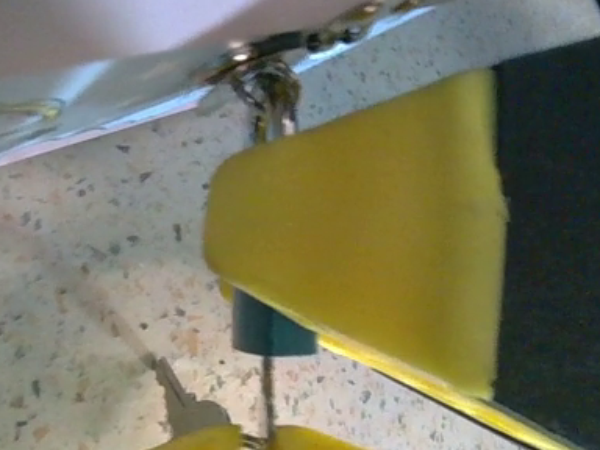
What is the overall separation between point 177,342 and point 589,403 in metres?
0.08

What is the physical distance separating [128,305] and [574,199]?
0.09m

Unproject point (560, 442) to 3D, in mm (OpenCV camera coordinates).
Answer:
(29, 25, 71)

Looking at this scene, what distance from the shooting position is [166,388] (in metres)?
0.13

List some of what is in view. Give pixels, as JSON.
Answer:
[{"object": "key", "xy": [264, 399]}]

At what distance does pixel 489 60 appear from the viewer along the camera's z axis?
0.31m

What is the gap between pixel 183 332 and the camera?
5.21 inches

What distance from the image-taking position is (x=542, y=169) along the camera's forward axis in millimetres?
74

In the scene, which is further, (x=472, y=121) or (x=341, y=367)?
(x=341, y=367)

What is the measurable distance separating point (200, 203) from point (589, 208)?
9.1 centimetres

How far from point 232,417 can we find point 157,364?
24mm

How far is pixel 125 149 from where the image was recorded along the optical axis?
0.427 feet

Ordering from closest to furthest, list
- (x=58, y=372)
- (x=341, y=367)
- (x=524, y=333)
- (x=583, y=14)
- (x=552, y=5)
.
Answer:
(x=524, y=333), (x=58, y=372), (x=341, y=367), (x=552, y=5), (x=583, y=14)

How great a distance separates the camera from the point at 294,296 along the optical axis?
0.272 ft

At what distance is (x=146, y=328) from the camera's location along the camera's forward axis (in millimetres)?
125

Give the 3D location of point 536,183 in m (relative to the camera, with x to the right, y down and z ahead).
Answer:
(0.027, -0.005, 0.074)

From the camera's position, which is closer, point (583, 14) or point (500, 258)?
point (500, 258)

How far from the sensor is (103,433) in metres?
0.11
